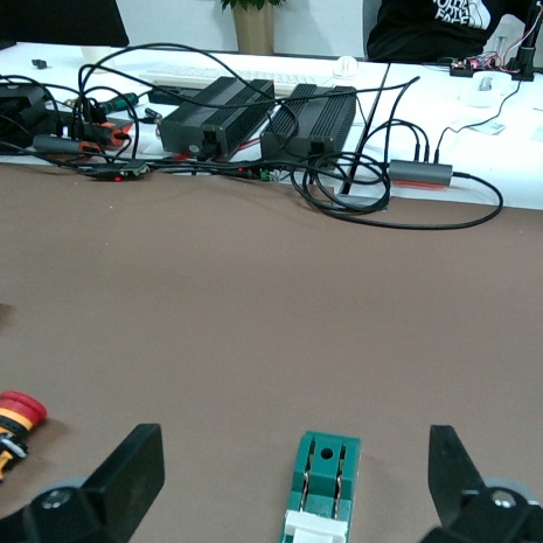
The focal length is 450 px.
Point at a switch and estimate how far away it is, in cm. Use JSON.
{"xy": [320, 498], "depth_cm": 30.3}
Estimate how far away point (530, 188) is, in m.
0.689
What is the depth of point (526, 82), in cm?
106.5
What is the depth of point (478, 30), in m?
1.518
